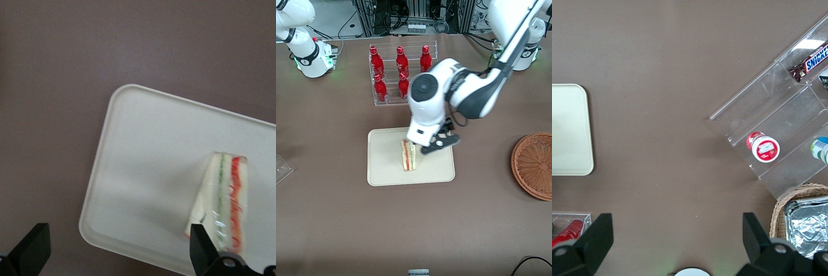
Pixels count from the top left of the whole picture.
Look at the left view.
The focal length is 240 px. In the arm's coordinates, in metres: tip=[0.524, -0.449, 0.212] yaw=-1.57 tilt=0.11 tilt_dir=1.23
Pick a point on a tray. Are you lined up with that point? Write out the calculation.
Tray: pixel (144, 166)
Going straight down, the gripper lands at: (145, 166)
Offset right in the image ≈ -0.002 m
Offset up in the image ≈ 0.002 m
Image right, in the arm's axes = (cos(yaw), sin(yaw)) = (cos(-1.57), sin(-1.57)) = (0.001, -1.000)
Image up, in the arm's axes = (-sin(yaw), cos(yaw)) = (1.000, 0.001)
Move = offset right × image right + offset up × image up = -0.002 × (0.001, -1.000) + 0.002 × (1.000, 0.001) = (0.002, 0.002) m
Goal = tip + move = (0.524, -0.449) + (0.002, 0.002) = (0.526, -0.447) m
Length of the move = √(0.002² + 0.002²) = 0.003 m
Lined up (within 0.02 m)? 0.003 < 0.02, so yes
